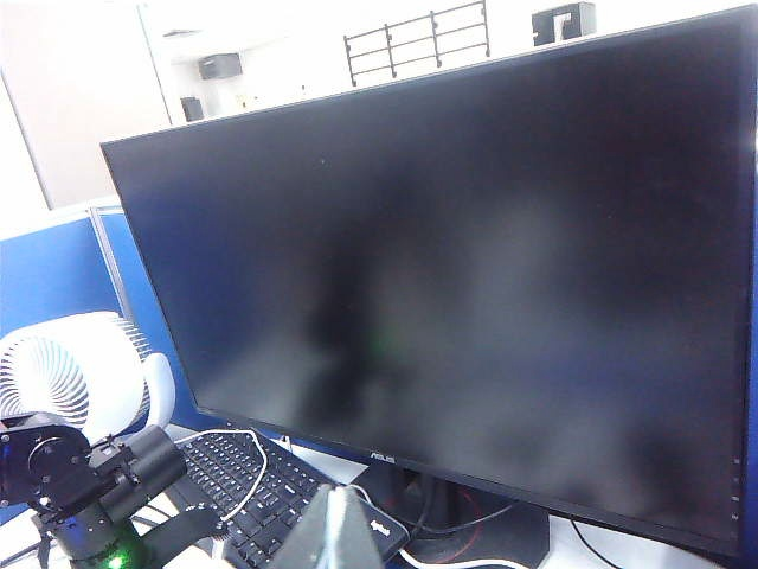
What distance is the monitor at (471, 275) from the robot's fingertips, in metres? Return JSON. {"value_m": 0.280}
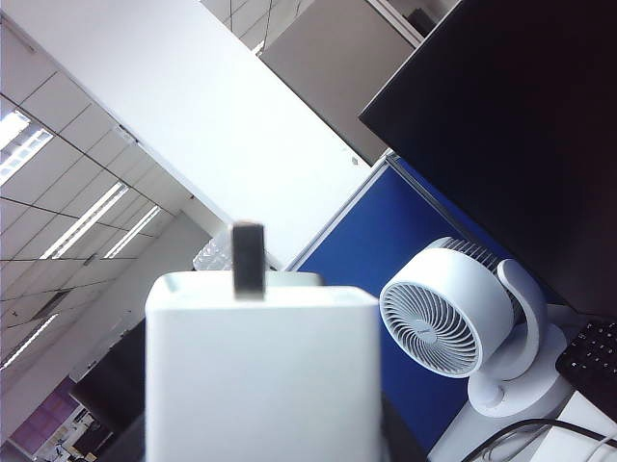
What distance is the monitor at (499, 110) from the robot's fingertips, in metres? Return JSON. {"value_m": 0.317}
